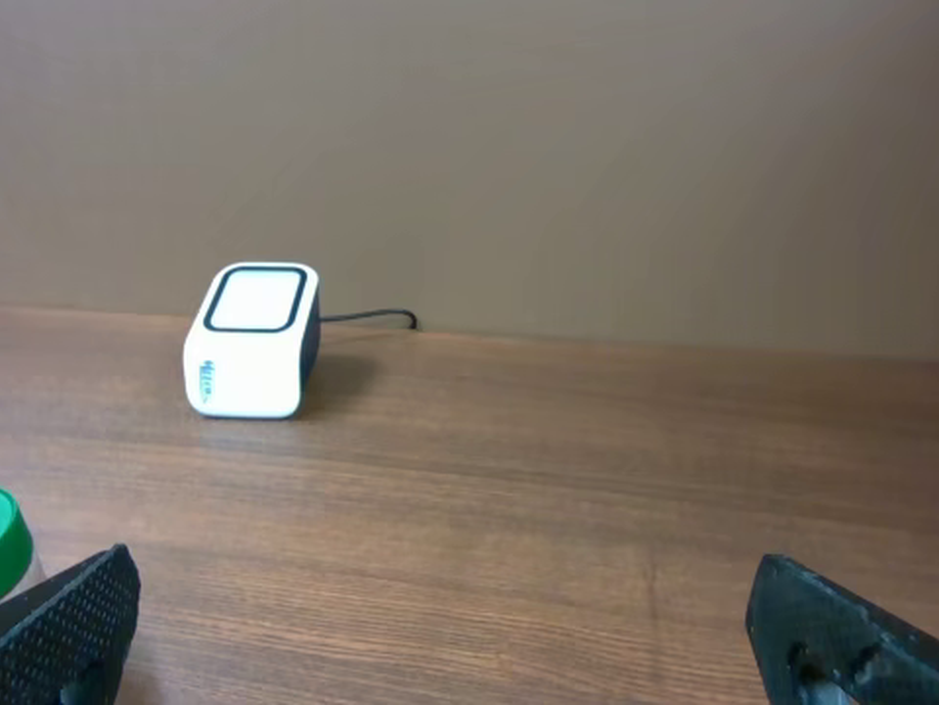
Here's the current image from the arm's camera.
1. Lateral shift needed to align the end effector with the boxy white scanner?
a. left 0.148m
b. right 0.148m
a
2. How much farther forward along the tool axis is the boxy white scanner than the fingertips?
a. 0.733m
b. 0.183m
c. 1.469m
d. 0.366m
d
